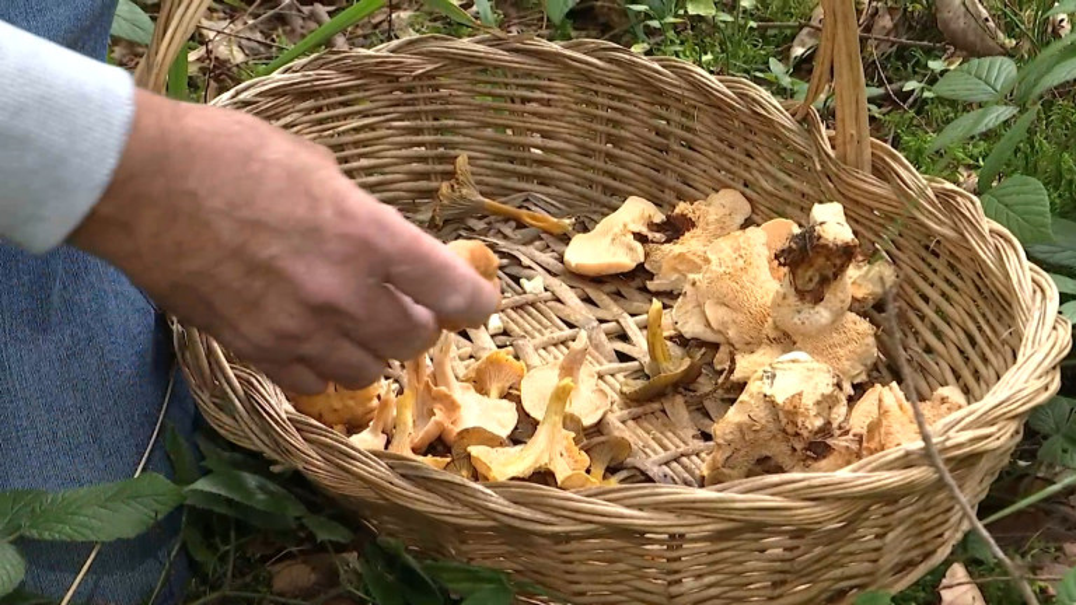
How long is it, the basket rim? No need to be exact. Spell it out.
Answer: Thirty-eight centimetres
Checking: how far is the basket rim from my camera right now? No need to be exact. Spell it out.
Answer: Seventy centimetres
